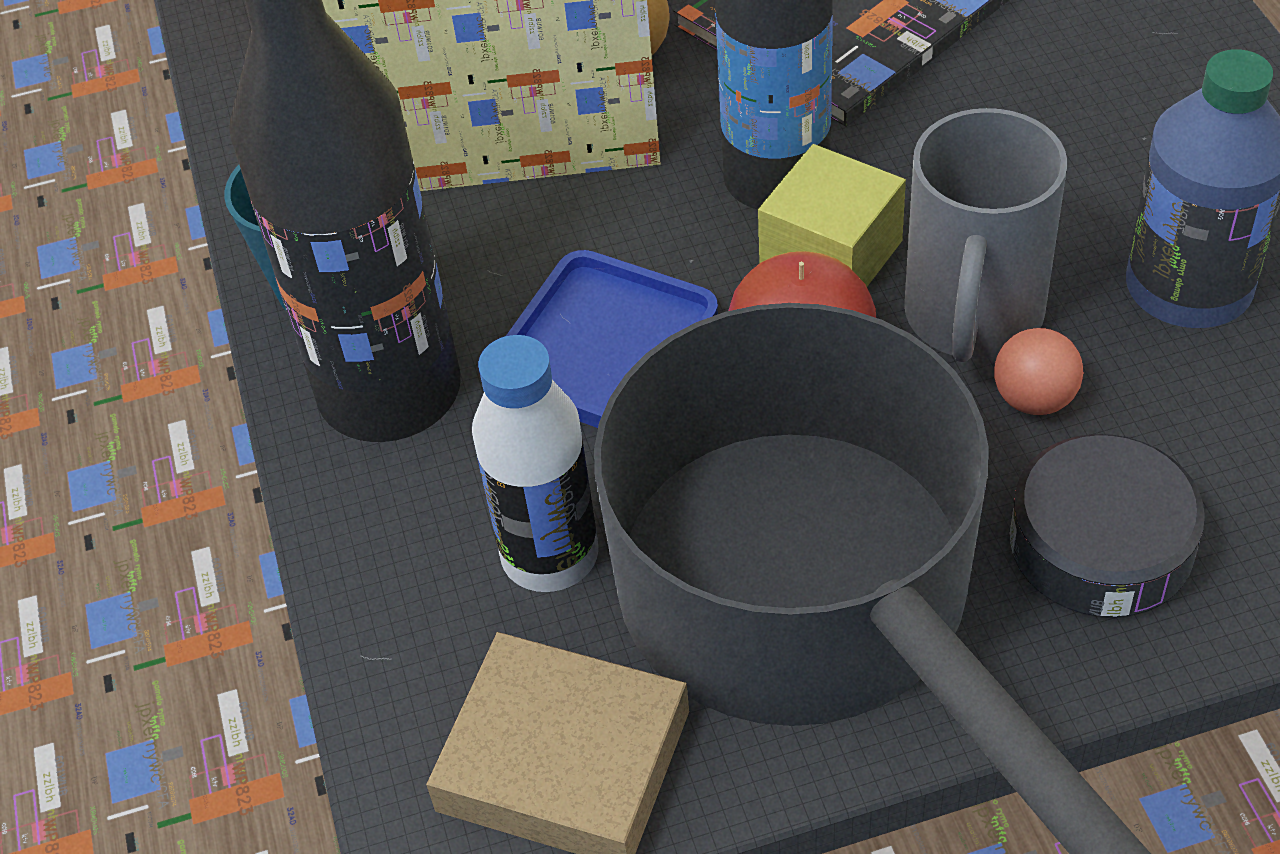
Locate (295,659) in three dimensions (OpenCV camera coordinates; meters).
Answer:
(-0.367, 0.248, 1.980)

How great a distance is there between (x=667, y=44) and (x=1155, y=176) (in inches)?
13.30

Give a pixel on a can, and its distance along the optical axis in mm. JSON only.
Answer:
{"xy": [1106, 525], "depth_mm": 839}

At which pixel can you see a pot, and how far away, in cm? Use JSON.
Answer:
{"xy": [811, 514], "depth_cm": 89.2}

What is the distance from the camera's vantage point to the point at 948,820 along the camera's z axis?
1812 millimetres

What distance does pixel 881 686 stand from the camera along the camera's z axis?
2.673 ft

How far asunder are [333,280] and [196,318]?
4.953 ft

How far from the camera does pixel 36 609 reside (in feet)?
6.71

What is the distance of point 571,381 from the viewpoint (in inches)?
37.66

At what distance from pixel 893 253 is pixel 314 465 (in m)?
0.33

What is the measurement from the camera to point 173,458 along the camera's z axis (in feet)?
7.10

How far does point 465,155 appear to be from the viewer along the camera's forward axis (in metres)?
1.04

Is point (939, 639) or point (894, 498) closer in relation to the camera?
point (939, 639)

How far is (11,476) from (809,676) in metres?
1.59

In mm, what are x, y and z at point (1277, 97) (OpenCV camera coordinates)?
(362, -187, 1056)

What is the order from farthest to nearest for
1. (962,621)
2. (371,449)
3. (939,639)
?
(371,449), (962,621), (939,639)

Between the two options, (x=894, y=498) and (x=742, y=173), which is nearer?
(x=894, y=498)

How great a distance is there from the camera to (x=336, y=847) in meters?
1.84

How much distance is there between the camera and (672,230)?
1.02 m
